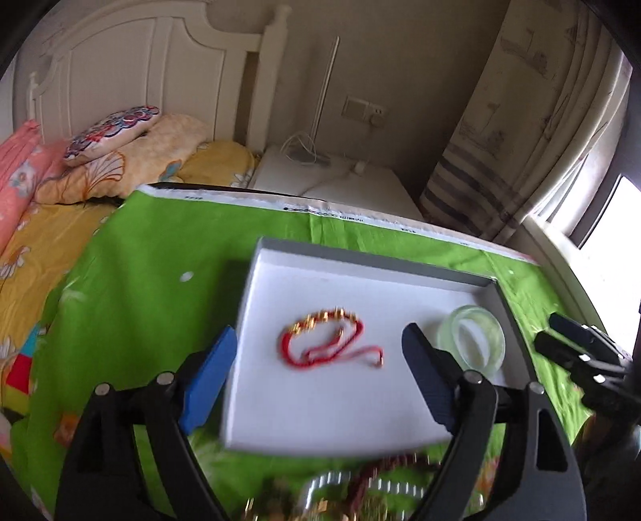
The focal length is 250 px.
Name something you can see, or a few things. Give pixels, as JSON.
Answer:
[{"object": "red bracelet", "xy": [328, 340]}]

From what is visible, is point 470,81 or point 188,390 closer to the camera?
point 188,390

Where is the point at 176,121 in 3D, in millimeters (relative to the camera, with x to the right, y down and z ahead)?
(-493, -491, 638)

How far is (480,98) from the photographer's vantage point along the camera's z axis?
519mm

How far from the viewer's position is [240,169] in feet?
2.250

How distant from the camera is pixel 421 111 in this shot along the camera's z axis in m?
0.769

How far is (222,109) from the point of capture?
2.364 ft

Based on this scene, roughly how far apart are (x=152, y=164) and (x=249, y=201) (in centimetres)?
44.9

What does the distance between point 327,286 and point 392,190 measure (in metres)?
0.670

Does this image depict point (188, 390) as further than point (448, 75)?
No

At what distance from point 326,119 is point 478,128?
538mm

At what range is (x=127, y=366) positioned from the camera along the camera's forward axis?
0.126 m

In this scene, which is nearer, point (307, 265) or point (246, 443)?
point (246, 443)

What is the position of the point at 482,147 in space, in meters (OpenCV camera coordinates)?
(0.493, -0.353, 0.567)

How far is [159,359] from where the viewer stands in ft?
0.456

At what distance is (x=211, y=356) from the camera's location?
0.267 feet

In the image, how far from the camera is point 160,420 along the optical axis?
0.160 ft

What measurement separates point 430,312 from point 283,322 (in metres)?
0.147
